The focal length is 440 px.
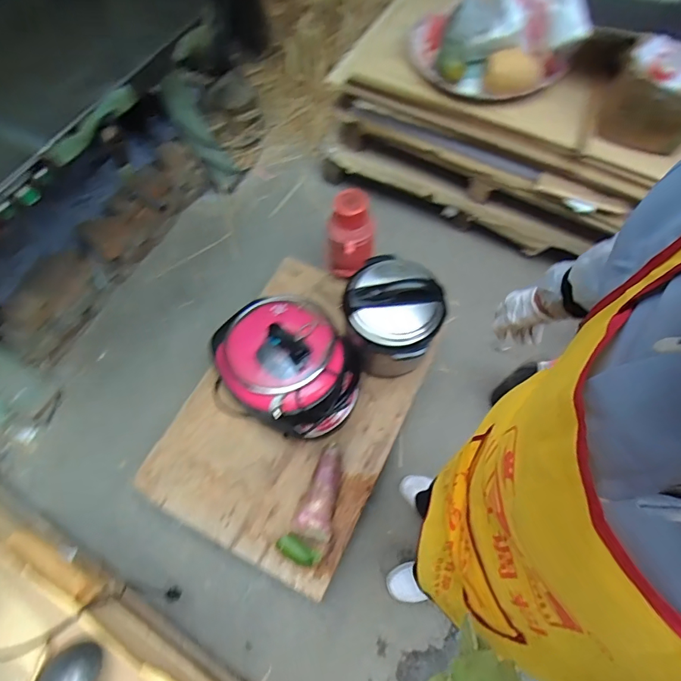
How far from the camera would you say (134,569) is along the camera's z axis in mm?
1172

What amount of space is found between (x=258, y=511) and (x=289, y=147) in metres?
1.80

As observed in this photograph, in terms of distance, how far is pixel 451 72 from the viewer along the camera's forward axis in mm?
1517

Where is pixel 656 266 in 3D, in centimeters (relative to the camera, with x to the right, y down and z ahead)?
(19.2, -4.5, 26.7)

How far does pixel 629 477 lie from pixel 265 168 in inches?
86.24

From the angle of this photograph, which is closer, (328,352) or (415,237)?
(328,352)

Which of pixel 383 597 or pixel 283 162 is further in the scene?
pixel 283 162

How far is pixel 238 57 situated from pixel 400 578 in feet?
7.45

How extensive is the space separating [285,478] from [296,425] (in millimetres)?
189

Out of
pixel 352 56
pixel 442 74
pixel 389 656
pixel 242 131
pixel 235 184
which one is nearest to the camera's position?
pixel 389 656

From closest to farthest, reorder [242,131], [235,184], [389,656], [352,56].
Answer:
1. [389,656]
2. [352,56]
3. [235,184]
4. [242,131]

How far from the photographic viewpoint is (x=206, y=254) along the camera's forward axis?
5.979 ft

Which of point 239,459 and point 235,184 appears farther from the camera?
point 235,184

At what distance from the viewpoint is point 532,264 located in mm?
1819

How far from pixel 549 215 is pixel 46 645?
195.8cm

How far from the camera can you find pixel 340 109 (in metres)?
1.81

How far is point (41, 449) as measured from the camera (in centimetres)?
143.2

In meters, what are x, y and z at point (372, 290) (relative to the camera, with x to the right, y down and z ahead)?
(0.088, -0.137, 1.190)

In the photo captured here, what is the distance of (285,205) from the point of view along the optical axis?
203.5 centimetres

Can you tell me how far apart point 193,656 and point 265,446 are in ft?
1.68

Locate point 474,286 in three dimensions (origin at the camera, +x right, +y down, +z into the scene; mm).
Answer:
(549, -221, 1800)

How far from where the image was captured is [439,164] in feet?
5.74

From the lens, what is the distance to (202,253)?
5.961 feet
